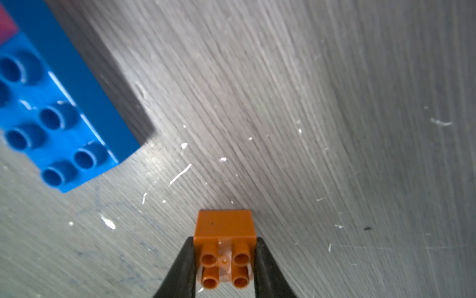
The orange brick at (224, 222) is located 1.6 cm from the end effector's fingertips.
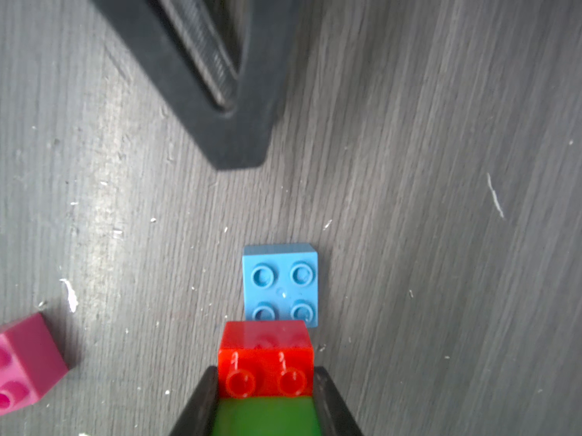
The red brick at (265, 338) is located 1.8 cm from the end effector's fingertips.
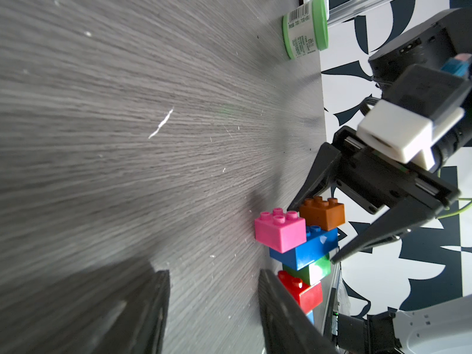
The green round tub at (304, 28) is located 33.0 cm from the end effector's fingertips.
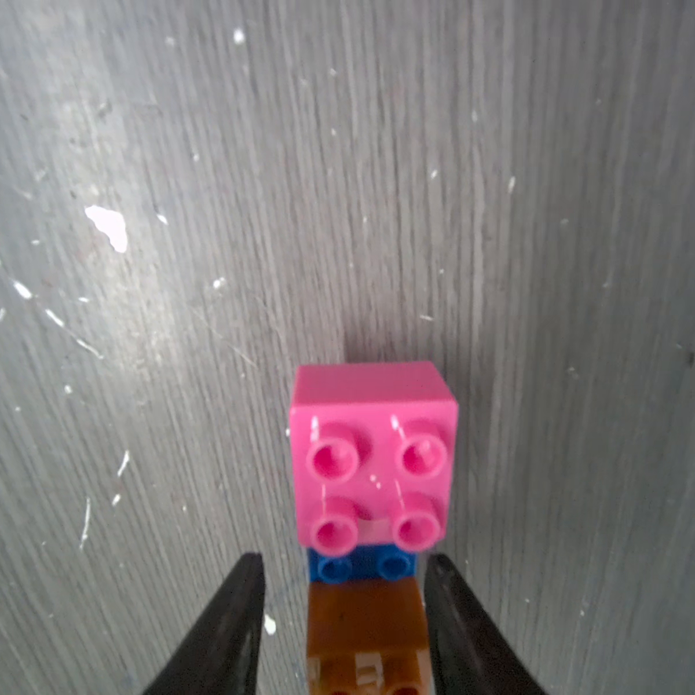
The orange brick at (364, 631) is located 1.1 cm from the end effector's fingertips.
